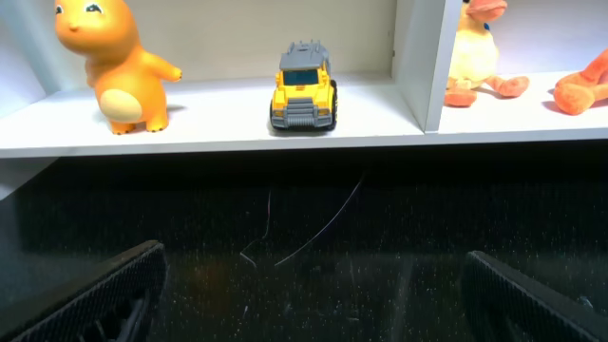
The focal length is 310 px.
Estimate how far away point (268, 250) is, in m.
0.303
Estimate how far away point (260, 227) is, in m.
0.331
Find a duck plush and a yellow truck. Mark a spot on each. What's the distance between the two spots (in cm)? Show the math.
Duck plush: pixel (581, 88), depth ≈ 27.3 cm
Yellow truck: pixel (305, 98), depth ≈ 26.9 cm
Difference across the image ≈ 24.8 cm
Depth difference = 27.3 − 26.9 = 0.4 cm
Distance = √(difference across the image² + depth difference²) = √(24.8² + 0.4²) = 24.8 cm
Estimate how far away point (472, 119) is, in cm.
29.1
